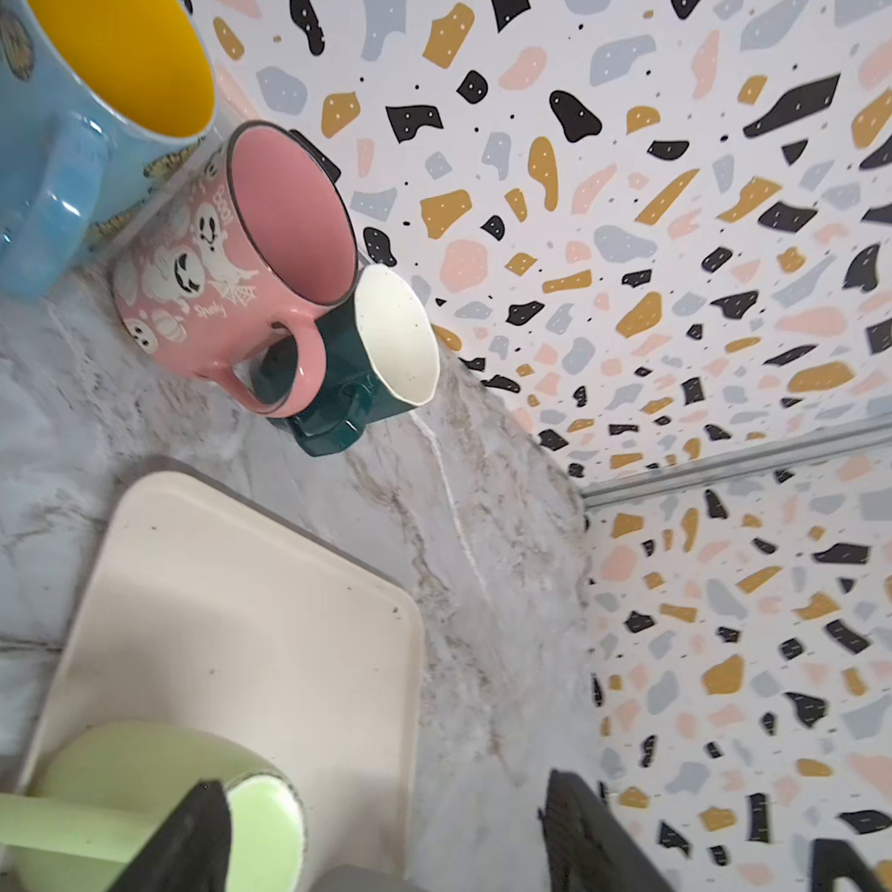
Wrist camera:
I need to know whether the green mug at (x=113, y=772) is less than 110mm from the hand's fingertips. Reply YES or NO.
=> NO
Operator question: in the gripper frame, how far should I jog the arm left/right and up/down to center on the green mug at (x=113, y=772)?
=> left by 109mm; down by 100mm
